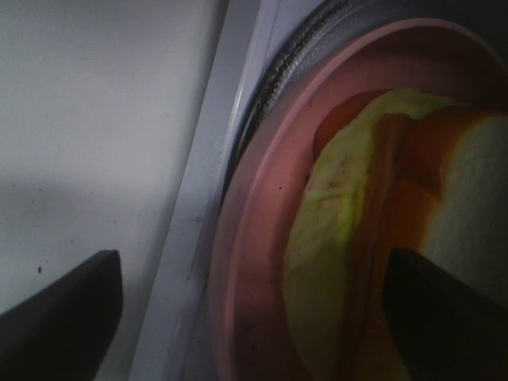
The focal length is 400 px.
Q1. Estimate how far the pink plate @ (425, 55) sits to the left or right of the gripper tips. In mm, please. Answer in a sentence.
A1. The lateral move that lines the hand up with the pink plate @ (425, 55) is 83 millimeters right.

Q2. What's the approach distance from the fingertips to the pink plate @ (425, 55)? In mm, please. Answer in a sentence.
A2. Depth-wise, along the approach, the pink plate @ (425, 55) lies in front of the fingers by 95 millimeters.

